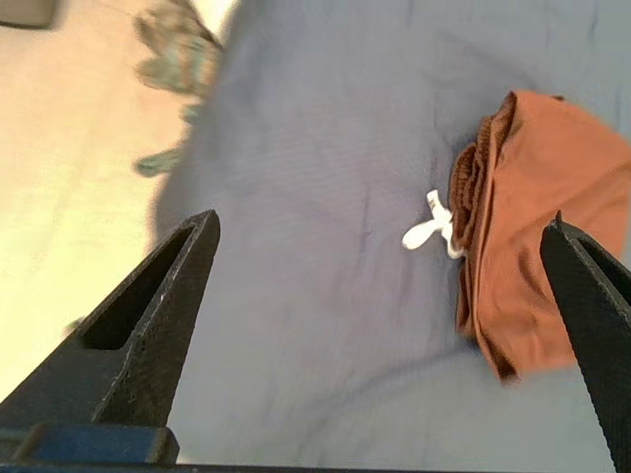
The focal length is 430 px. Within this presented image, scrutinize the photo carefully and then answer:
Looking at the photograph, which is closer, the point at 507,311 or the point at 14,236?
the point at 507,311

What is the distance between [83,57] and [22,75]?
4.54 inches

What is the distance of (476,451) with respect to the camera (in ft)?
1.415

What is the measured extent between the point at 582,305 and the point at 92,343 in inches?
4.15

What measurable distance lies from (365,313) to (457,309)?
3.81 inches

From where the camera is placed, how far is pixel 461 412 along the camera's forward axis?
434 millimetres

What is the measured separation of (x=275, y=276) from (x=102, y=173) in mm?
624

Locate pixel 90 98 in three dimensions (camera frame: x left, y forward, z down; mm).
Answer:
(448, 881, -275)

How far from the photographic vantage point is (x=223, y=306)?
379 millimetres

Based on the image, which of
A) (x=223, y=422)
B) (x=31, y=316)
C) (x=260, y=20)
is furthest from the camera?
(x=31, y=316)

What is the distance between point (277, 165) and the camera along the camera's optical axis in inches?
16.38

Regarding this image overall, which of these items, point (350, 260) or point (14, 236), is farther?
point (14, 236)

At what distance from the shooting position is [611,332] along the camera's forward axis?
8.4 centimetres

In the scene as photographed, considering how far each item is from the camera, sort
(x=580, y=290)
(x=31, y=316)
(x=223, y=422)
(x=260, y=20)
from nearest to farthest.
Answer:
1. (x=580, y=290)
2. (x=223, y=422)
3. (x=260, y=20)
4. (x=31, y=316)

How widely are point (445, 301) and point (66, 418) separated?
409mm

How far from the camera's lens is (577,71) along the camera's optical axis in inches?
22.21

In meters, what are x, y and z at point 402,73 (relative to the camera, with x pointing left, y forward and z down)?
(-0.098, 0.474, -0.184)

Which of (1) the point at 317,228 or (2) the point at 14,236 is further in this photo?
(2) the point at 14,236

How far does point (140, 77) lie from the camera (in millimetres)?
901

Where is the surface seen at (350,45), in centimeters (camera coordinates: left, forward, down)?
(-3.8, 46.0, -20.6)

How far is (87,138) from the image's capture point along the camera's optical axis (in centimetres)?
86.8

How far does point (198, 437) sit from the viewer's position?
365 millimetres

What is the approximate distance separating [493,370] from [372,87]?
1.048ft
